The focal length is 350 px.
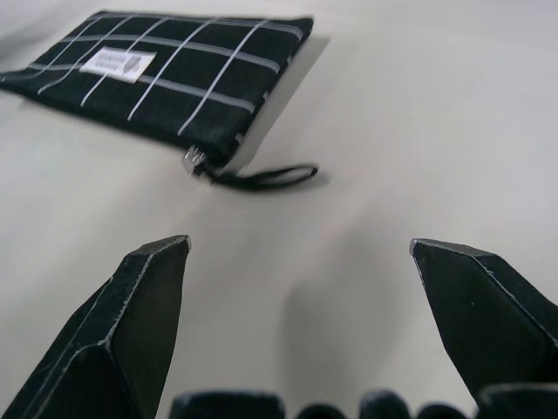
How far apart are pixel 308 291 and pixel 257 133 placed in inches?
3.88

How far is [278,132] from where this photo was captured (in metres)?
0.199

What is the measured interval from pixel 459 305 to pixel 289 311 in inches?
3.02

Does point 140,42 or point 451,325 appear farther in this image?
point 140,42

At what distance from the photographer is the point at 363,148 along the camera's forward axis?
18.2cm

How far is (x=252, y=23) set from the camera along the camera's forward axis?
0.778ft

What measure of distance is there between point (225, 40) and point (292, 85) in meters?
0.059

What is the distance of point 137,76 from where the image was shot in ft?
0.752

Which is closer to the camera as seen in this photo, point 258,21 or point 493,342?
point 493,342

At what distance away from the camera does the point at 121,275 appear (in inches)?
2.75

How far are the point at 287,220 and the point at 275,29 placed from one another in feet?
0.465

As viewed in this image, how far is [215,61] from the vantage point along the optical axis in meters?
0.221

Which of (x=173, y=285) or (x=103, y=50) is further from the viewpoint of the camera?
(x=103, y=50)

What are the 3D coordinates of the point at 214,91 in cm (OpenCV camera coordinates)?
(-3.6, -7.2, 20.7)

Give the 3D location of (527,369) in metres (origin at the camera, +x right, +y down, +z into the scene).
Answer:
(0.045, 0.028, 0.060)

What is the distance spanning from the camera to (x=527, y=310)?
6.1 centimetres

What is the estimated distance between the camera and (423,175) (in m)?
0.166
